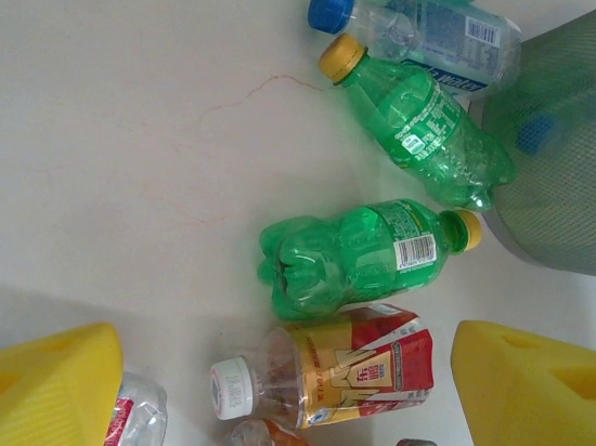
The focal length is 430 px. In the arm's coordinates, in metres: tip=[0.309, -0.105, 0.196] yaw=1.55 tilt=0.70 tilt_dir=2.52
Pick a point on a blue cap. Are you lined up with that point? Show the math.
Blue cap: pixel (333, 1)
Going straight down, the gripper lands at: (158, 276)
Gap right in the picture ≈ 0.099 m
Gap up in the picture ≈ 0.172 m
Picture right, in the arm's axes = (cos(yaw), sin(yaw)) = (cos(1.55), sin(1.55)) = (0.021, 1.000)
Picture up, in the arm's axes = (-sin(yaw), cos(yaw)) = (-1.000, 0.021)
Move = gap right · picture right + gap up · picture up = 0.099 · (0.021, 1.000) + 0.172 · (-1.000, 0.021) = (-0.170, 0.103) m
Target = tip + move = (0.309, -0.105) + (-0.170, 0.103) = (0.139, -0.002) m
Length of the move = √((-0.170)² + 0.103²) = 0.199 m
Lined up (within 0.02 m)? 0.199 ≥ 0.02, so no
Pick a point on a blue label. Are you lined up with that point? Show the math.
Blue label: pixel (445, 78)
Going straight down, the gripper lands at: (158, 276)
Gap right in the picture ≈ 0.195 m
Gap up in the picture ≈ 0.134 m
Picture right, in the arm's axes = (cos(yaw), sin(yaw)) = (cos(1.55), sin(1.55)) = (0.021, 1.000)
Picture up, in the arm's axes = (-sin(yaw), cos(yaw)) = (-1.000, 0.021)
Move = gap right · picture right + gap up · picture up = 0.195 · (0.021, 1.000) + 0.134 · (-1.000, 0.021) = (-0.130, 0.198) m
Target = tip + move = (0.309, -0.105) + (-0.130, 0.198) = (0.179, 0.093) m
Length of the move = √((-0.130)² + 0.198²) = 0.237 m
Lined up (within 0.02 m)? 0.237 ≥ 0.02, so no
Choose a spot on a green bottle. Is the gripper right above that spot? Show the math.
Green bottle: pixel (376, 251)
Going straight down, the gripper lands at: (158, 276)
Gap right in the picture ≈ 0.116 m
Gap up in the picture ≈ 0.012 m
Picture right, in the arm's axes = (cos(yaw), sin(yaw)) = (cos(1.55), sin(1.55)) = (0.021, 1.000)
Picture up, in the arm's axes = (-sin(yaw), cos(yaw)) = (-1.000, 0.021)
Move = gap right · picture right + gap up · picture up = 0.116 · (0.021, 1.000) + 0.012 · (-1.000, 0.021) = (-0.010, 0.116) m
Target = tip + move = (0.309, -0.105) + (-0.010, 0.116) = (0.299, 0.011) m
Length of the move = √((-0.010)² + 0.116²) = 0.116 m
Lined up (within 0.02 m)? 0.116 ≥ 0.02, so no
